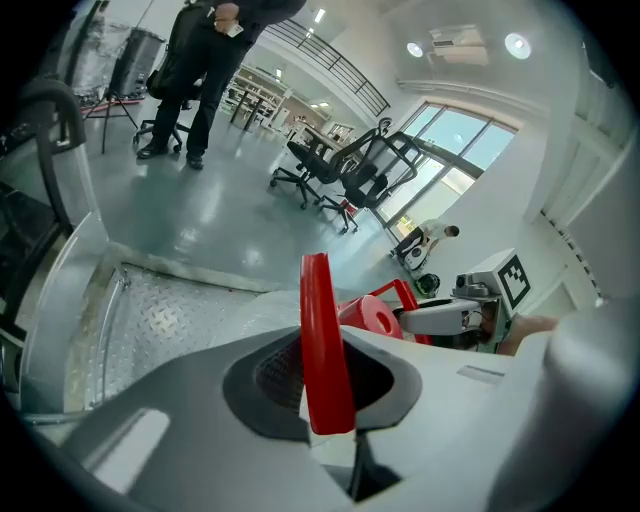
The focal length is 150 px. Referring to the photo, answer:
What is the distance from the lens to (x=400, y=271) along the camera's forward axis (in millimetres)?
2292

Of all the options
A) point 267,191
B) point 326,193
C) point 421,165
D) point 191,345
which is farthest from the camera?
point 421,165

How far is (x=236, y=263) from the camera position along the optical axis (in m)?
0.645

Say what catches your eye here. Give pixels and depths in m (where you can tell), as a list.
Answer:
- red cap (370, 314)
- cart (169, 321)
- red handle (323, 340): 0.077 m

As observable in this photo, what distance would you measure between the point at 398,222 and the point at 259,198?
11.902 feet

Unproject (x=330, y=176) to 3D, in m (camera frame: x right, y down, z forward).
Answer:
(0.125, -0.735, 1.349)

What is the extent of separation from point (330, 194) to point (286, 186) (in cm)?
89.8

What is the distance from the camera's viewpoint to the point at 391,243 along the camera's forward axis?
3267mm

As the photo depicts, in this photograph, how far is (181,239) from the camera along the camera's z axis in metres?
0.522

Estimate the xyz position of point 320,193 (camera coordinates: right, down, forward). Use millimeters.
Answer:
(43, -844, 2043)

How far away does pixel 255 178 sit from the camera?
1273 millimetres

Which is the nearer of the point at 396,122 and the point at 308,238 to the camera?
the point at 308,238

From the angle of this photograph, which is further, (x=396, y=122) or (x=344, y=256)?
(x=396, y=122)

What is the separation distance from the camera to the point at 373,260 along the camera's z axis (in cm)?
178.3

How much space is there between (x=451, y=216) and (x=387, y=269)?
195.2 centimetres

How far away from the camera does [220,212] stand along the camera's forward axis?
763 mm

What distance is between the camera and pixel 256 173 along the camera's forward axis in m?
1.357

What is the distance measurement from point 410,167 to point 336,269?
1.094m
